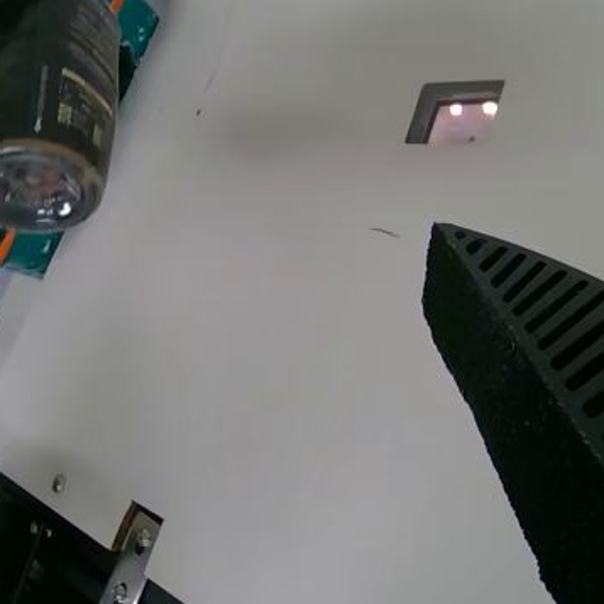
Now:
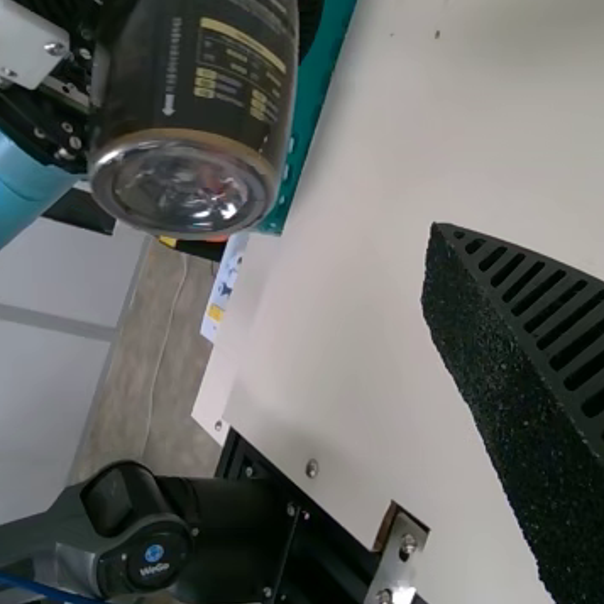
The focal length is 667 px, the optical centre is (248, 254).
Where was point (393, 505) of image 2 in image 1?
[133, 505]
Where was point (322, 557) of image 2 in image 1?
[61, 569]
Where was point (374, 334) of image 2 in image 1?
[126, 358]
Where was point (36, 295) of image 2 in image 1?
out of view
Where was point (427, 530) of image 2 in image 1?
[160, 521]
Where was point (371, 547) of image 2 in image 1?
[110, 546]
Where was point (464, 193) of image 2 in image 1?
[210, 239]
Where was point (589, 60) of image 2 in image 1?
[307, 144]
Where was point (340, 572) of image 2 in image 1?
[78, 579]
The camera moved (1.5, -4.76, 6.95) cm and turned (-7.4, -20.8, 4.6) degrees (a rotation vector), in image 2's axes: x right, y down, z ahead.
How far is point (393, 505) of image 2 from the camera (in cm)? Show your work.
In image 1: (133, 505)
Lens distortion: small
Without the rotation = (133, 505) rotated by (7.4, 20.8, -4.6) degrees = (394, 410)
Shift in y = 410 - 505 = -95 px
Pixels from centre = 410 - 254 = 156 px
Depth = (focal length · move down - pixels from centre · move ahead) / shift = (667 · (-4.76) - 156 · 6.95) / (-95) = (-3174.92 - 1084.2) / (-95) = -4259.12 / (-95) = 44.8 cm
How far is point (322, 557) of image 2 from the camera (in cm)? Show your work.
In image 1: (61, 569)
Lens distortion: small
Without the rotation = (61, 569) rotated by (7.4, 20.8, -4.6) degrees = (332, 465)
Shift in y = 465 - 557 = -92 px
Pixels from centre = 465 - 254 = 211 px
Depth = (focal length · move down - pixels from centre · move ahead) / shift = (667 · (-4.76) - 211 · 6.95) / (-92) = (-3174.92 - 1466.45) / (-92) = -4641.37 / (-92) = 50.4 cm
